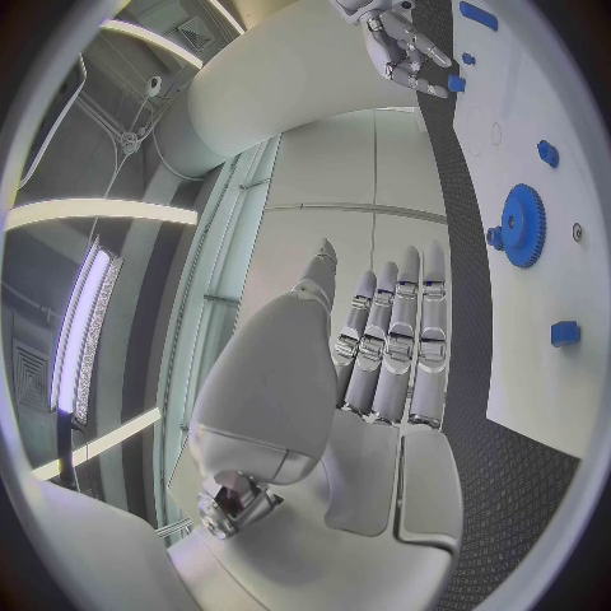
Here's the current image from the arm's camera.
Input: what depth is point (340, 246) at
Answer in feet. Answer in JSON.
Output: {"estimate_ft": 3.3}
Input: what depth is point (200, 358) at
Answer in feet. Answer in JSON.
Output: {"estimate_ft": 6.2}
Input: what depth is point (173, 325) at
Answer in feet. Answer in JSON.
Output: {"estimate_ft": 4.9}
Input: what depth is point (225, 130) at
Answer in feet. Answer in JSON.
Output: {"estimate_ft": 3.5}
